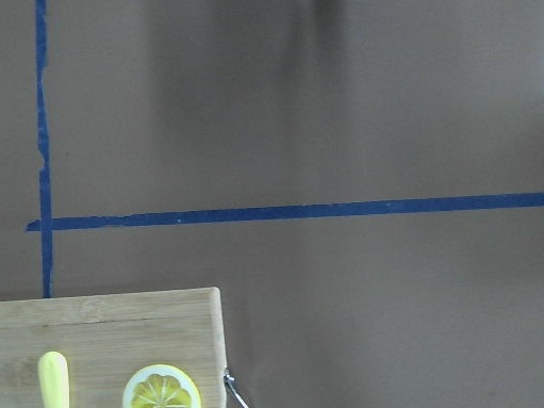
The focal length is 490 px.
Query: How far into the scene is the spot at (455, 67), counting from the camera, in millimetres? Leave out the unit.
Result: 373
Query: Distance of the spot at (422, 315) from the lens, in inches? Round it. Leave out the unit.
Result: 15
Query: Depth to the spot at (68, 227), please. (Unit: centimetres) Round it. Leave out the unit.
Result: 40
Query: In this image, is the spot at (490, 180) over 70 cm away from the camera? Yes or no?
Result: no
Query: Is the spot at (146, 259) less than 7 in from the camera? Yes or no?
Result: no
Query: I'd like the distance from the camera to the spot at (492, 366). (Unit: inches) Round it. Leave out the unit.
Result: 14
